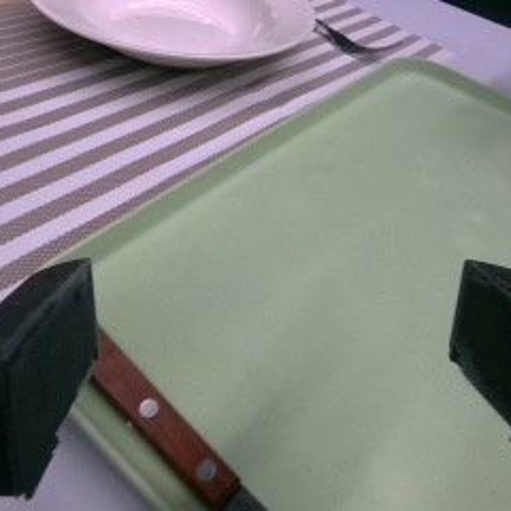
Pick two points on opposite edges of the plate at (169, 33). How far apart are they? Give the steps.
Actual size: about 15.1 cm
Opposite edges: (81, 34), (307, 34)
Size in the image = 307 - 81 = 226 px
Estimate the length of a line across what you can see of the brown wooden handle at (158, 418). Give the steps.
Actual size: about 1.2 cm
Opposite edges: (143, 433), (171, 407)
Size in the image = sqrt((171 - 143)^2 + (433 - 407)^2) = 38 px
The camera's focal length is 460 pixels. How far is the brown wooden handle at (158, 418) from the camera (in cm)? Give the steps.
Depth = focal length * actual size / size in the image = 460 * 1.2 / 38 = 14.5 cm
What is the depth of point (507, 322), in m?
0.081
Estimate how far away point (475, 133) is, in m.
0.329
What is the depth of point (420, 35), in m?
0.443
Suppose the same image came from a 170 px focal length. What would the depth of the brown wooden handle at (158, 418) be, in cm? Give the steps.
Depth = focal length * actual size / size in the image = 170 * 1.2 / 38 = 5.4 cm
